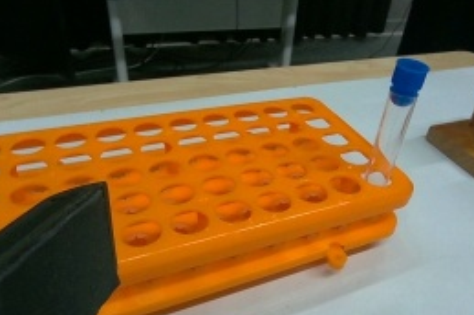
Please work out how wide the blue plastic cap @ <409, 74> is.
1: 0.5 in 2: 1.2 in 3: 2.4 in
1
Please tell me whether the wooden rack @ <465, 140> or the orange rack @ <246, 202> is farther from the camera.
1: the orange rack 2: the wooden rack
2
